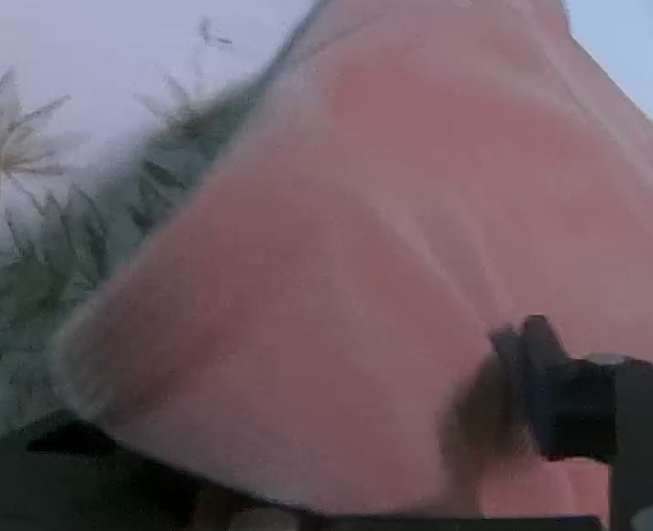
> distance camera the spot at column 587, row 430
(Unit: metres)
0.104 metres
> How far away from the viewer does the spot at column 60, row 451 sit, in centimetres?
8.4 centimetres
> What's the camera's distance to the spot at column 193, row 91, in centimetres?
12.9 centimetres
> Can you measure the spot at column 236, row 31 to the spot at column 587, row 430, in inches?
4.2 inches
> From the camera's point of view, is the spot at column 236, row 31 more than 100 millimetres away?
yes
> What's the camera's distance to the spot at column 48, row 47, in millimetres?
112 millimetres
